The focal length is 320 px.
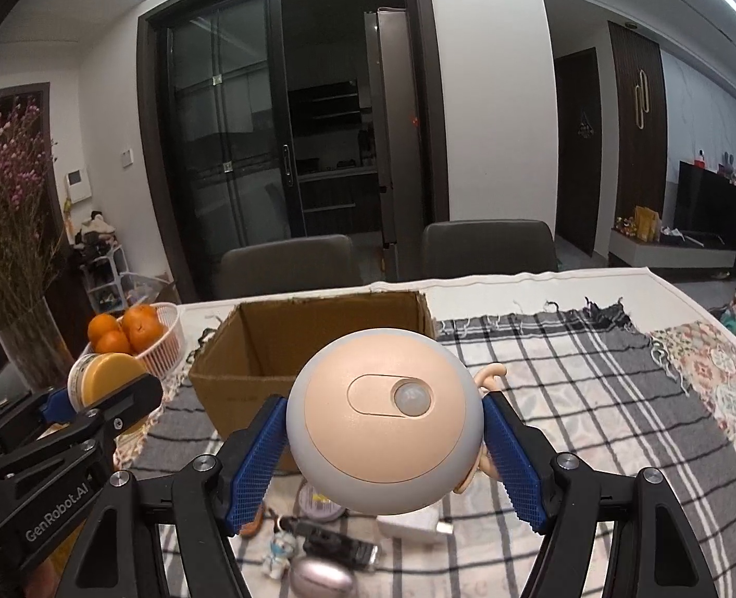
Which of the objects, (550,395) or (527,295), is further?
(527,295)

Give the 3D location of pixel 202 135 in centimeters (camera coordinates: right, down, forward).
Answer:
(-89.0, -87.6, 139.0)

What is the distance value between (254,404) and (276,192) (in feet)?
4.882

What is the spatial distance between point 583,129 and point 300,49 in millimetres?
3102

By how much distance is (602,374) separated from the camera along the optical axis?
384 mm

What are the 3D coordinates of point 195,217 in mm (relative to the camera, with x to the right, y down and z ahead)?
(-994, -471, 1614)

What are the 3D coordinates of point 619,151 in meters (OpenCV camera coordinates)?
(2.047, -1.257, 1.835)

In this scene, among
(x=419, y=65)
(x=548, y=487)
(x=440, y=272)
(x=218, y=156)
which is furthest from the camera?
(x=218, y=156)

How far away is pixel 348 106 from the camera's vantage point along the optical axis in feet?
10.002

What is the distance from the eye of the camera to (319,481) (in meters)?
0.089

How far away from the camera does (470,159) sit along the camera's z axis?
1343mm

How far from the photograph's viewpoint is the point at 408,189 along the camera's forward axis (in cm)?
164.2

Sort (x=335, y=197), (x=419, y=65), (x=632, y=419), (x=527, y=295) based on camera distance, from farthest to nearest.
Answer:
1. (x=335, y=197)
2. (x=419, y=65)
3. (x=527, y=295)
4. (x=632, y=419)

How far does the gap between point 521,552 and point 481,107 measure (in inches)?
61.50

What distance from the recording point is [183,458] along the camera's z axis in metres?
0.342

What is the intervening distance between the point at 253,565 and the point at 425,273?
69.5 cm

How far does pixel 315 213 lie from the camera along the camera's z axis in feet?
11.376

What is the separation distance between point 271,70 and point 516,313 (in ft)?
5.010

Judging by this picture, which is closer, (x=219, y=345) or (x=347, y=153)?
(x=219, y=345)

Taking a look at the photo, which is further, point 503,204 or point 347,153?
point 347,153

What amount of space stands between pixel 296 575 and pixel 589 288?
766 mm

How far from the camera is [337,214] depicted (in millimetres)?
3462

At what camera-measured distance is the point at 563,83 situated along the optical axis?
2425mm
